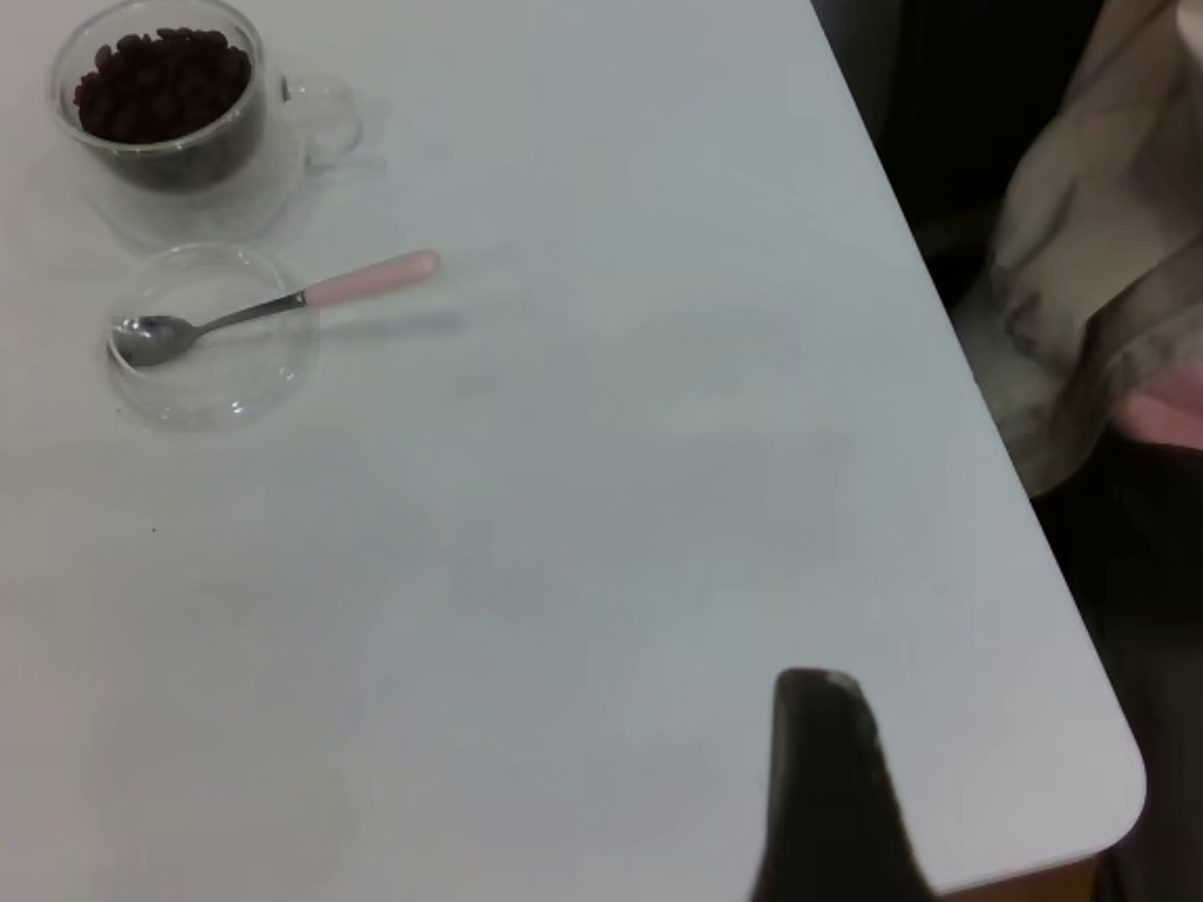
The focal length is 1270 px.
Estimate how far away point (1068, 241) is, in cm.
75.9
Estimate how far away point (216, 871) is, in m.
0.45
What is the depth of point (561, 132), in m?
0.61
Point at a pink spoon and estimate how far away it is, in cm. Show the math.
Pixel: (149, 342)
Opposite edges: (113, 348), (433, 273)
Apparent span = sqrt((433 - 113)^2 + (348 - 273)^2) = 329 px
Real span ≈ 14.2 cm
Depth = focal length * real span / apparent span = 1270 * 14.2 / 329 = 54.8 cm
